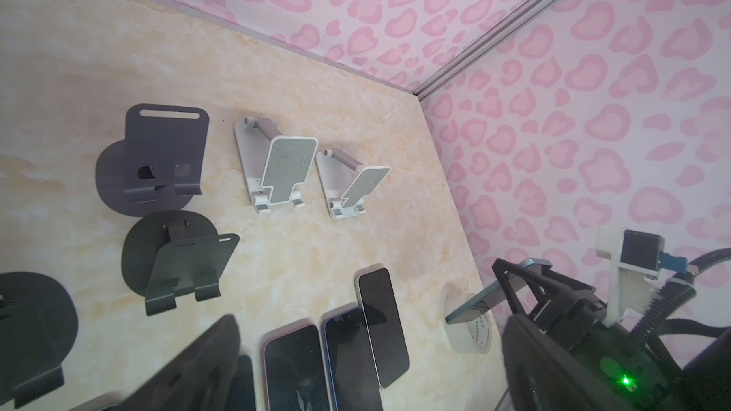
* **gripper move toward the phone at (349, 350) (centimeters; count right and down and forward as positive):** (-3, 27, 16)
